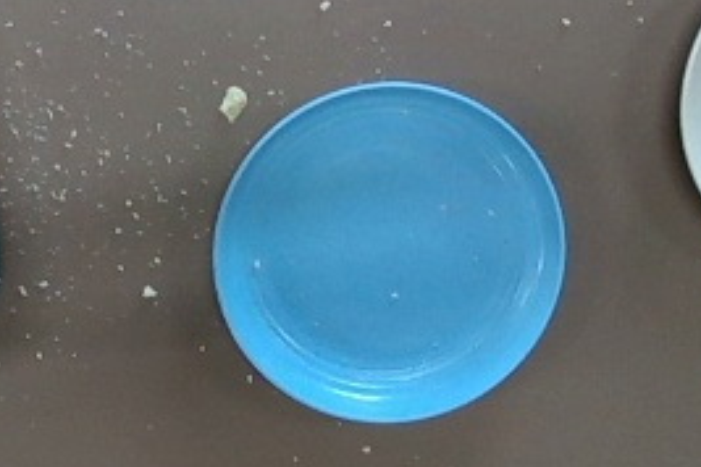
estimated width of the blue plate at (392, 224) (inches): 7.8
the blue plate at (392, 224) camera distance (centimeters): 58.9
